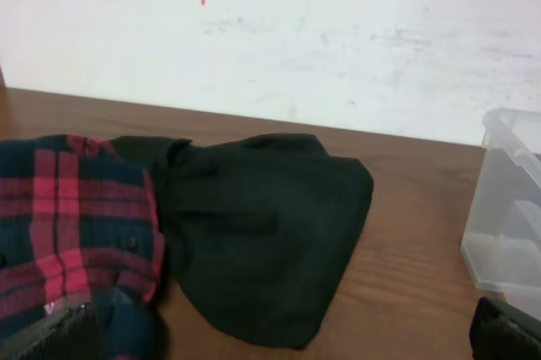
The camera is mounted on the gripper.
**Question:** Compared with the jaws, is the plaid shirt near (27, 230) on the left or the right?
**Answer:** The plaid shirt near (27, 230) is positioned to the gripper's left.

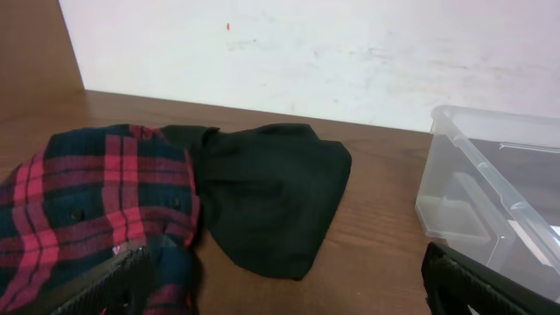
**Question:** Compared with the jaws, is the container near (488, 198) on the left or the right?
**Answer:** The container near (488, 198) is positioned to the gripper's right.

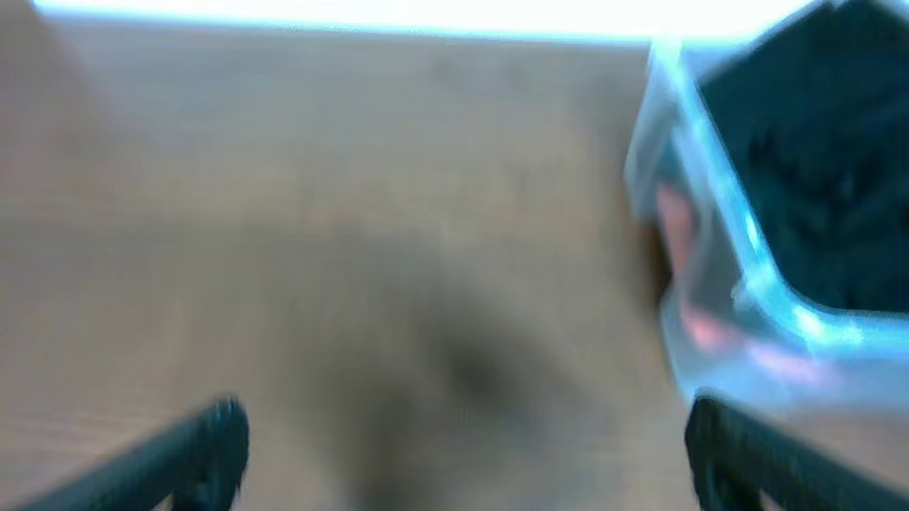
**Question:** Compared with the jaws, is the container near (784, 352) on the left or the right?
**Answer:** The container near (784, 352) is positioned to the gripper's right.

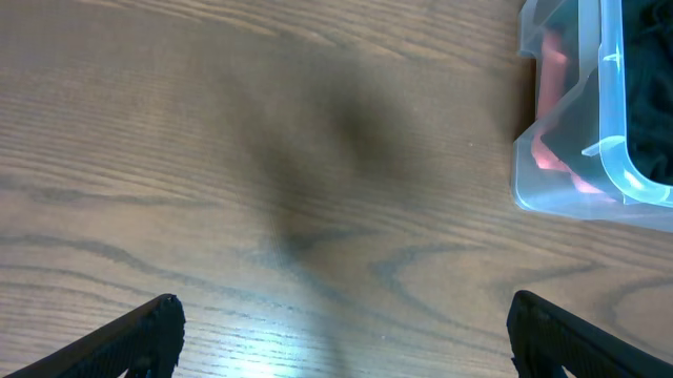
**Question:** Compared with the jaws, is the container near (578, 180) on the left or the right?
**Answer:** The container near (578, 180) is positioned to the gripper's right.

